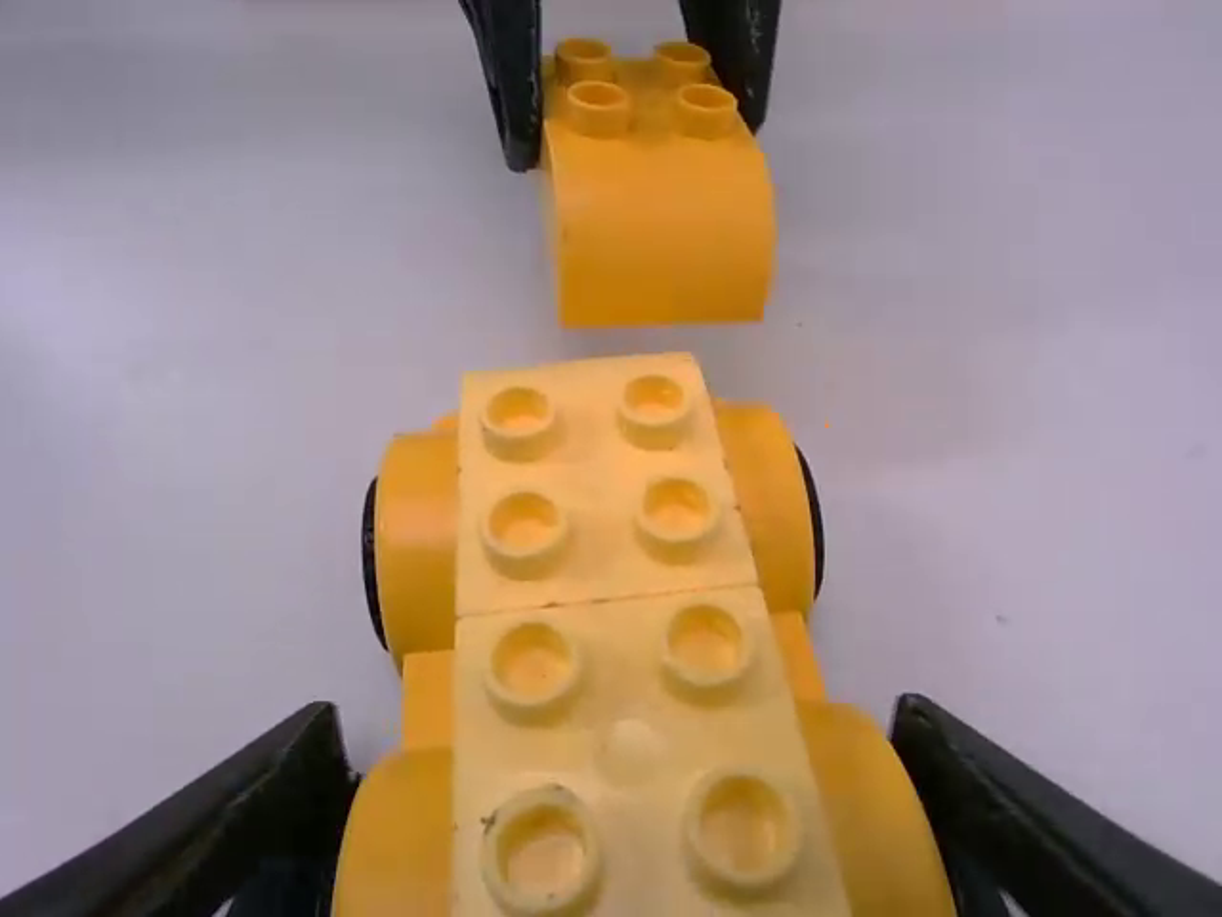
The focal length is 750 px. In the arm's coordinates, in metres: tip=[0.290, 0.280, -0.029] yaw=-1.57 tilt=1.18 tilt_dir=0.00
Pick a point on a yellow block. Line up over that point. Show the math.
Yellow block: pixel (659, 220)
Going straight down, the gripper lands at: (618, 742)
Error right in the picture ≈ 0.006 m
Error up in the picture ≈ 0.060 m
Picture right, in the arm's axes = (cos(yaw), sin(yaw)) = (cos(-1.57), sin(-1.57)) = (0.001, -1.000)
Picture up, in the arm's axes = (-sin(yaw), cos(yaw)) = (1.000, 0.001)
Move = error right · picture right + error up · picture up = 0.006 · (0.001, -1.000) + 0.060 · (1.000, 0.001) = (0.060, -0.006) m
Goal = tip + move = (0.290, 0.280) + (0.060, -0.006) = (0.350, 0.274) m
Length of the move = √(0.060² + (-0.006)²) = 0.060 m
Lined up before moving (within 0.02 m)? 0.060 ≥ 0.02, so no
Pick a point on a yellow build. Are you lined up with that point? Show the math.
Yellow build: pixel (625, 740)
Going straight down, the gripper lands at: (618, 742)
Error right in the picture ≈ 0.001 m
Error up in the picture ≈ -0.011 m
Picture right, in the arm's axes = (cos(yaw), sin(yaw)) = (cos(-1.57), sin(-1.57)) = (0.001, -1.000)
Picture up, in the arm's axes = (-sin(yaw), cos(yaw)) = (1.000, 0.001)
Move = error right · picture right + error up · picture up = 0.001 · (0.001, -1.000) + (-0.011) · (1.000, 0.001) = (-0.011, -0.001) m
Goal = tip + move = (0.290, 0.280) + (-0.011, -0.001) = (0.279, 0.279) m
Length of the move = √((-0.011)² + (-0.001)²) = 0.011 m
Lined up (within 0.02 m)? 0.011 < 0.02, so yes
